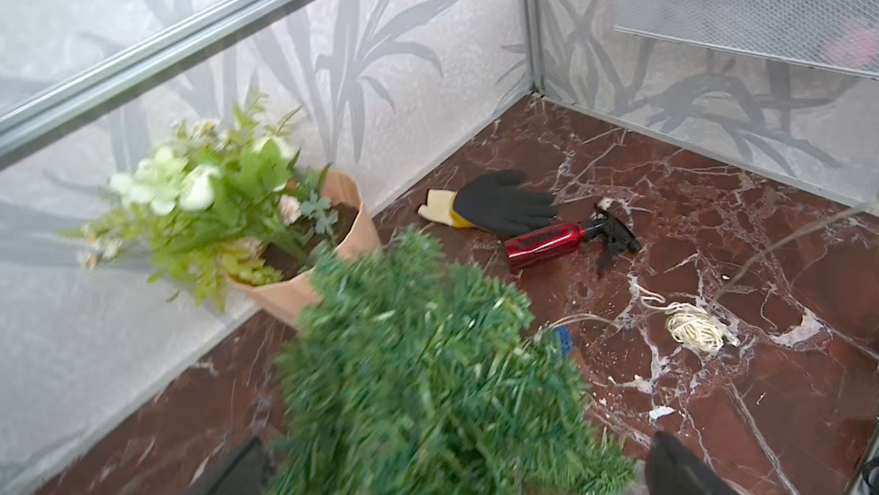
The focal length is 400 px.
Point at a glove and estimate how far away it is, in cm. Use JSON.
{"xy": [491, 206], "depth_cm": 68.3}
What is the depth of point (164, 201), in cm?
41.7
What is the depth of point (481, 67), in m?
0.86
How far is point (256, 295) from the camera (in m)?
0.49
